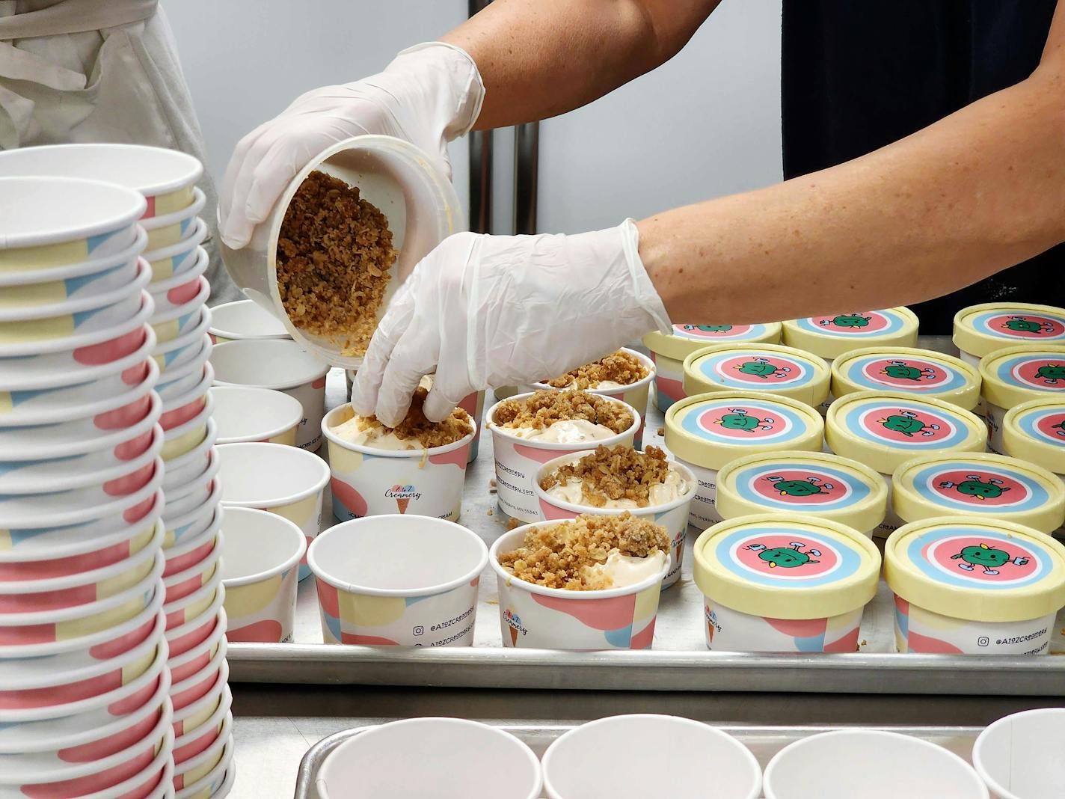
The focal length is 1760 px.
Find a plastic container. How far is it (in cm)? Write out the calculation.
Position in the image: (381, 186)
Edge pixels: (249, 298), (432, 167)
Apparent size = √((432 - 249)² + (298 - 167)²) = 225 px
Physical size ≈ 14.3 cm
Depth = focal length × physical size / apparent size = 1760 × 14.3 / 225 = 111.9 cm
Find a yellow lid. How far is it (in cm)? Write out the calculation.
Position in the image: (786, 567)
Edge pixels: (697, 560), (878, 573)
Apparent size = √((878 - 697)² + (573 - 560)²) = 181 px
Physical size ≈ 9.3 cm
Depth = focal length × physical size / apparent size = 1760 × 9.3 / 181 = 90.4 cm
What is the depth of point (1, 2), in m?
1.189
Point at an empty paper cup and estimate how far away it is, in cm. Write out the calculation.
Position in the image: (399, 582)
Edge pixels: (315, 577), (477, 584)
Apparent size = √((477 - 315)² + (584 - 577)²) = 162 px
Physical size ≈ 8.4 cm
Depth = focal length × physical size / apparent size = 1760 × 8.4 / 162 = 91.3 cm
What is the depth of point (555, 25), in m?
1.259
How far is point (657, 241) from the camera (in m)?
0.991
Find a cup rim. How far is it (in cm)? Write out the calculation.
Position in the image: (396, 590)
Edge pixels: (307, 558), (488, 558)
Apparent size = 488 - 307 = 181 px
Physical size ≈ 9.0 cm
Depth = focal length × physical size / apparent size = 1760 × 9.0 / 181 = 87.5 cm
